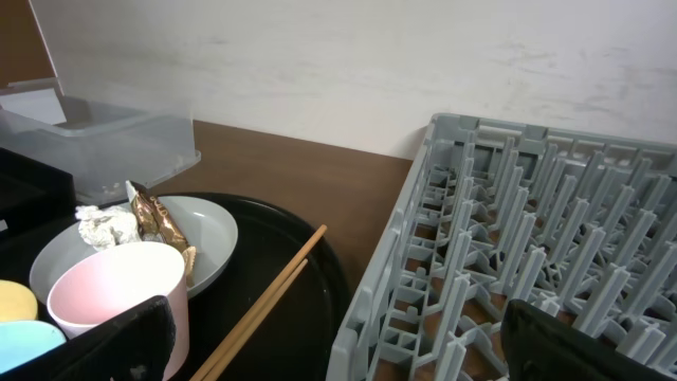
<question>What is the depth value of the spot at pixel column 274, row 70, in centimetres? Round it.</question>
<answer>~67 cm</answer>
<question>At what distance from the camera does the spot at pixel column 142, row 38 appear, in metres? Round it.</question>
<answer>~0.74 m</answer>
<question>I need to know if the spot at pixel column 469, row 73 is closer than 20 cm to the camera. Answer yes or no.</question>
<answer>no</answer>
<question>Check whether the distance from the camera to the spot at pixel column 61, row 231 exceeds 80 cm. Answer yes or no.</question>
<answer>no</answer>
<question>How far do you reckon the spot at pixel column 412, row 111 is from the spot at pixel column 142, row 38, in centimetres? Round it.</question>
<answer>~61 cm</answer>
